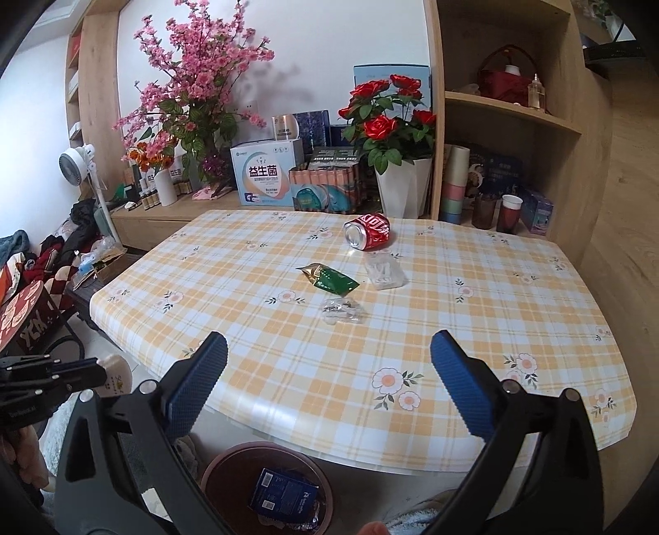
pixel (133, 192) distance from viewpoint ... 133.4 cm
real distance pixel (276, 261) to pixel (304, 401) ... 32.4 cm
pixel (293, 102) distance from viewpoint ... 92.6 cm
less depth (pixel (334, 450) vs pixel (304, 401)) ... Pixel (334, 450)
